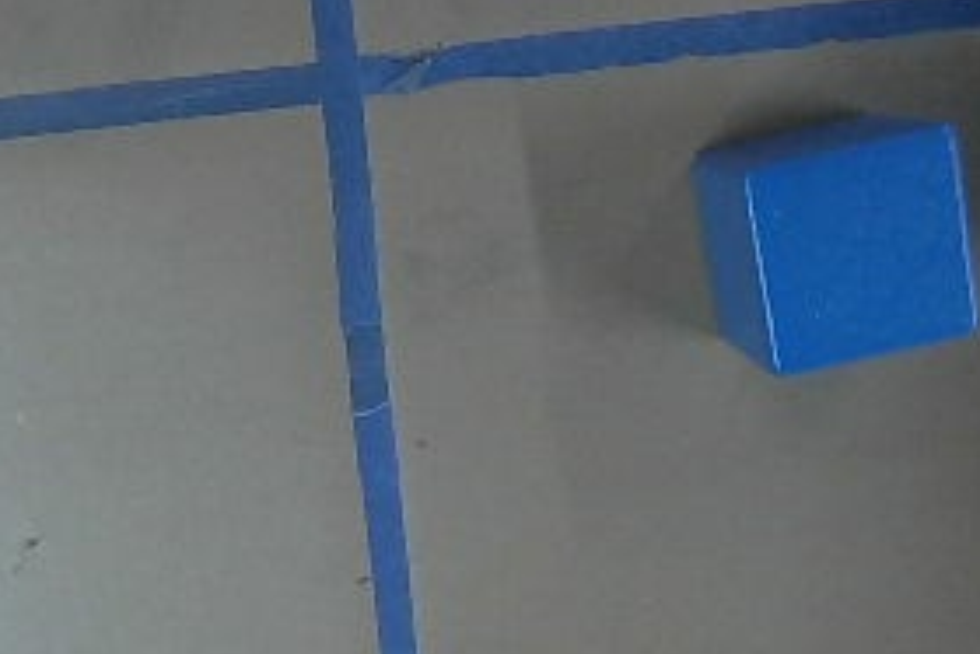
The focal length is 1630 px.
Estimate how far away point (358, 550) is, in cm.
43.5
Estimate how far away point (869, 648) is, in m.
0.449
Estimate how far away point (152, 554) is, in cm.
43.3
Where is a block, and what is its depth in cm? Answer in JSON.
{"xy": [838, 257], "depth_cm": 36.9}
